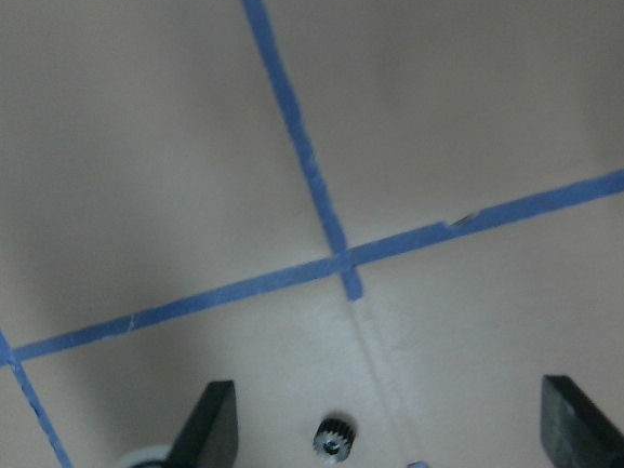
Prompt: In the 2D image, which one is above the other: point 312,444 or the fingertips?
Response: the fingertips

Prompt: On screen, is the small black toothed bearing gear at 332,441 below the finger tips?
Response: yes

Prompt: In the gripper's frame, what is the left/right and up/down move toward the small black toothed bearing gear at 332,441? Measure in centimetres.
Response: 2.1 centimetres left; 8.8 centimetres down

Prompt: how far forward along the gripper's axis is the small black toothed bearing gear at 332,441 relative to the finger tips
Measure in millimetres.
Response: 116 millimetres

